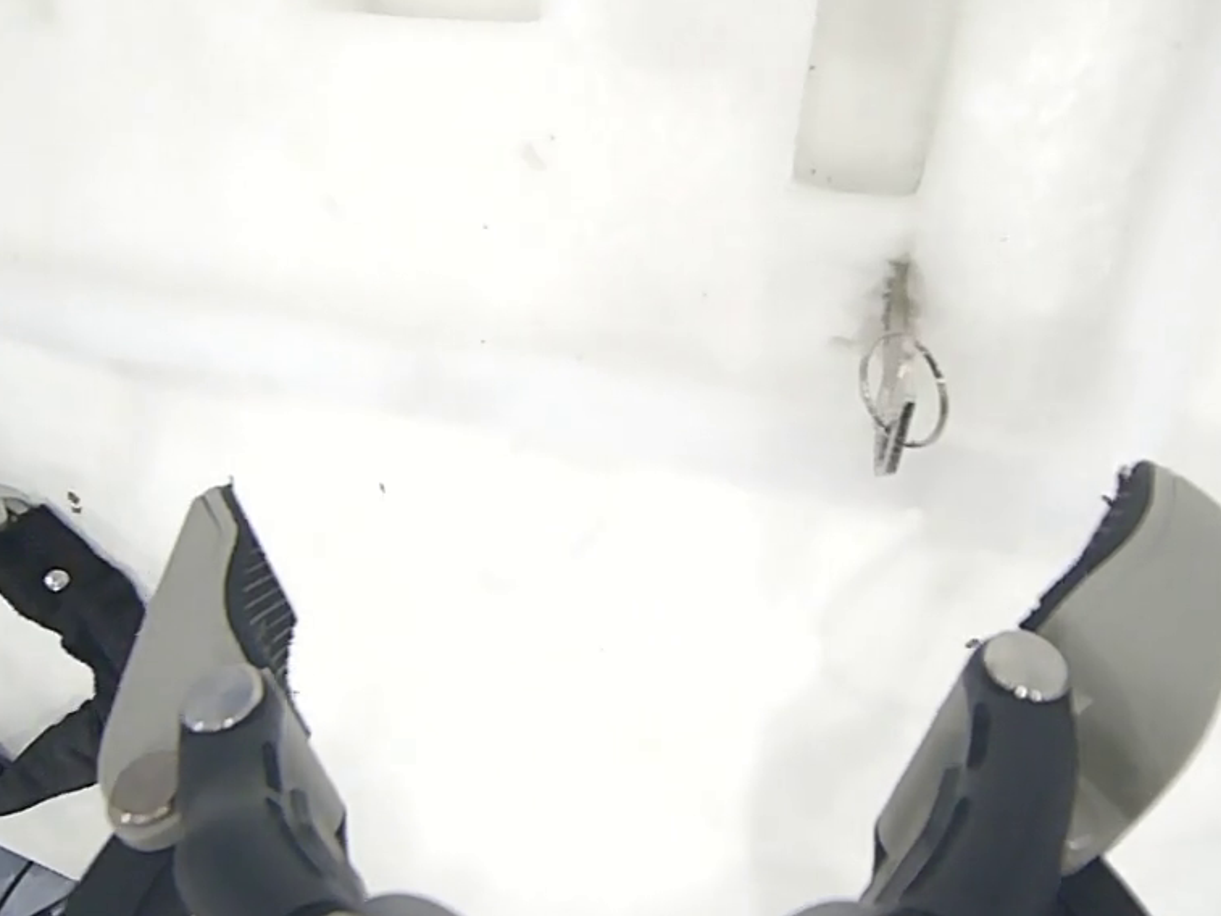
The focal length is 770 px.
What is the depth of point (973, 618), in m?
0.204
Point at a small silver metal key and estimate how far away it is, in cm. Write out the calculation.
Location: (887, 389)
Opposite edges: (883, 283), (915, 448)
Span in pixels = √((915 - 883)² + (448 - 283)²) = 168 px
True span ≈ 3.3 cm
Depth = focal length × true span / span in pixels = 770 × 3.3 / 168 = 15.1 cm
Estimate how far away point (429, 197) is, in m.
0.152
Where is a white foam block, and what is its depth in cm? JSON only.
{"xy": [612, 197], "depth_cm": 14.5}
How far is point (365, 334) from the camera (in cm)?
16.4
